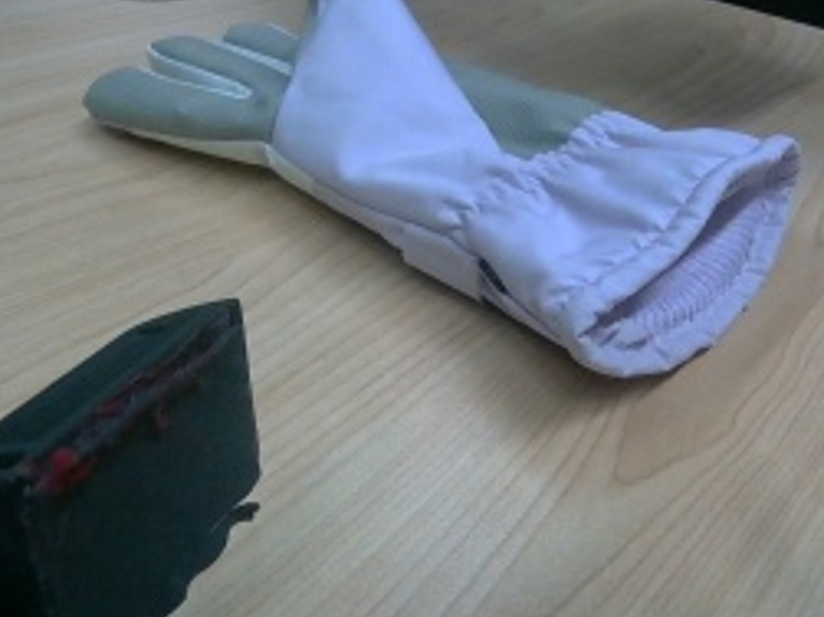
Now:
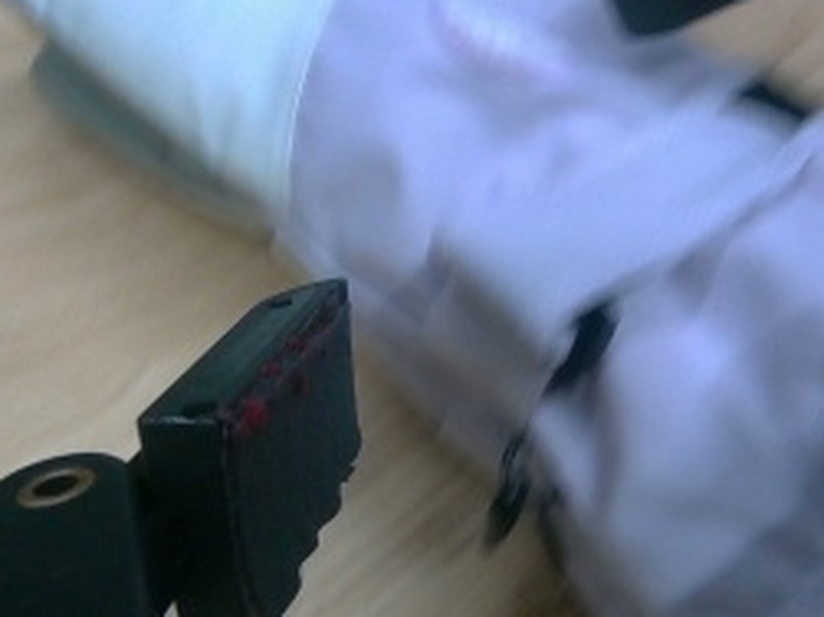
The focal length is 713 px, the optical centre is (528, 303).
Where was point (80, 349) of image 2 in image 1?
[177, 254]
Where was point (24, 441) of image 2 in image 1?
[145, 306]
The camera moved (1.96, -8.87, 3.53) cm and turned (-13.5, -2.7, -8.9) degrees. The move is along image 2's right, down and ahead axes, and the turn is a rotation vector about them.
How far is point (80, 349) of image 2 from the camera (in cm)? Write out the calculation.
In image 1: (177, 254)
Lens distortion: small
With the camera's turn undone = (177, 254) rotated by (13.5, 2.7, 8.9) degrees = (226, 29)
Disparity in y = 29 − 349 = -320 px
Pixels from centre = 29 − 303 = -274 px
Depth = (focal length × move down − pixels from centre × move ahead) / disparity = (713 × (-8.87) − (-274) × 3.53) / (-320) = (-6324.31 − (-967.22)) / (-320) = -5357.09 / (-320) = 16.7 cm
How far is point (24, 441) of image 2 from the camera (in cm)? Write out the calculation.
In image 1: (145, 306)
Lens distortion: small
With the camera's turn undone = (145, 306) rotated by (13.5, 2.7, 8.9) degrees = (191, 79)
Disparity in y = 79 − 441 = -362 px
Pixels from centre = 79 − 303 = -224 px
Depth = (focal length × move down − pixels from centre × move ahead) / disparity = (713 × (-8.87) − (-224) × 3.53) / (-362) = (-6324.31 − (-790.72)) / (-362) = -5533.59 / (-362) = 15.3 cm
